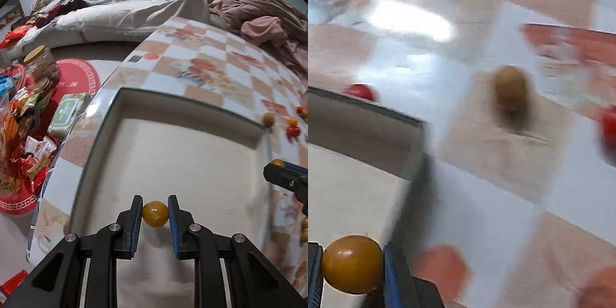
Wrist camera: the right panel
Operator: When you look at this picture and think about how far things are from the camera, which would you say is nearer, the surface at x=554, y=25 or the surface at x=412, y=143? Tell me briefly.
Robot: Should be the surface at x=412, y=143.
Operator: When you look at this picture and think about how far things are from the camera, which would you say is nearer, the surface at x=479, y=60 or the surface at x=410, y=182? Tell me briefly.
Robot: Should be the surface at x=410, y=182.
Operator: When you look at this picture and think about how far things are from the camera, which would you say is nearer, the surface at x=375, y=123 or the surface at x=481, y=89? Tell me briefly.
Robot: Should be the surface at x=375, y=123.
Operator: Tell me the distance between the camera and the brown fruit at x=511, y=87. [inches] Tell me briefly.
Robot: Roughly 7.3 inches from the viewpoint.
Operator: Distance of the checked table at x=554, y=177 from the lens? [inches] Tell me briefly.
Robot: 7.5 inches or so.
